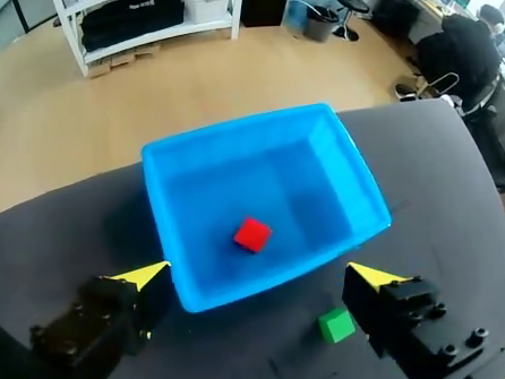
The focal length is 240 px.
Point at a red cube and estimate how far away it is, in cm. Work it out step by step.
Location: (253, 235)
Edges: (240, 228), (265, 242)
Apparent size = √((265 - 240)² + (242 - 228)²) = 29 px
True size ≈ 2.9 cm
Depth = focal length × true size / apparent size = 240 × 2.9 / 29 = 24.0 cm
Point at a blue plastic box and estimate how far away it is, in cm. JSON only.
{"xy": [288, 169], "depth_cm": 31.3}
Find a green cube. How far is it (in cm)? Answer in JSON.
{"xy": [335, 324], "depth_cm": 21.6}
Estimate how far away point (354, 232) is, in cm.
28.4
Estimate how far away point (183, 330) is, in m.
0.219
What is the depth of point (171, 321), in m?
0.221
